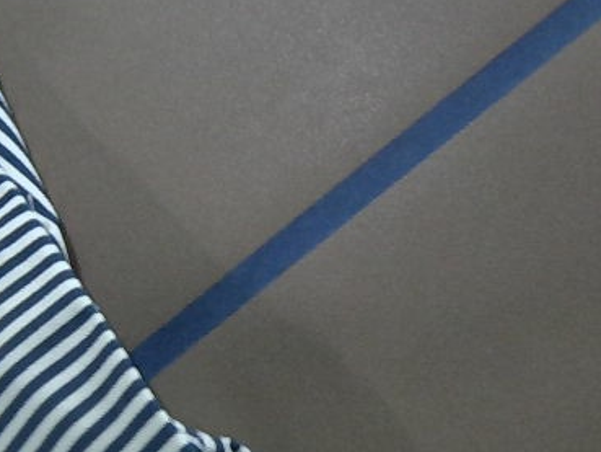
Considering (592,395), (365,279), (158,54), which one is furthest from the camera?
(158,54)

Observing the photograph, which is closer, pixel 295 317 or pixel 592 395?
pixel 592 395

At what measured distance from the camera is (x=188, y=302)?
20.1 cm

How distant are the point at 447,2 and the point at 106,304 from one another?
12.5 centimetres

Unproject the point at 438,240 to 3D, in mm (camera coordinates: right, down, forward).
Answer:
(35, 4, 189)

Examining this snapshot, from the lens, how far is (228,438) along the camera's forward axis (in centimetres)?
18.4

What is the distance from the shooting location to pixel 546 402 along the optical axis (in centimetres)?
17.0

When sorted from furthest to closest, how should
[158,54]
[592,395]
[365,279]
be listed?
[158,54]
[365,279]
[592,395]

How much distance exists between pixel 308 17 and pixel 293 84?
0.02 meters

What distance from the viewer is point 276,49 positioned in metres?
0.22

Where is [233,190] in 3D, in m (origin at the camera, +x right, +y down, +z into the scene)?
(-0.018, -0.010, 0.209)

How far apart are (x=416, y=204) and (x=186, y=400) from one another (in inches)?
3.05

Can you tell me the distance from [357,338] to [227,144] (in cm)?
6.8

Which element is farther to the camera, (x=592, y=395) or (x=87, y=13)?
(x=87, y=13)

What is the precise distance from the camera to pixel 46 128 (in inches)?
9.15

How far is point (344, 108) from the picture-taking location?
0.684ft

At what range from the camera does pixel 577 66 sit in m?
0.20

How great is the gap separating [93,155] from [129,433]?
89mm

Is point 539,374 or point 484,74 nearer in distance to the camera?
point 539,374

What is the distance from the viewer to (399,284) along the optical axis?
18.8 centimetres

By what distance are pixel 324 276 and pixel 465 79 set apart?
0.212ft

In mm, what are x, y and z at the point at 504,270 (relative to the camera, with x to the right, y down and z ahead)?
(50, 11, 183)

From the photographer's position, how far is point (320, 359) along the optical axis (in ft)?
0.61
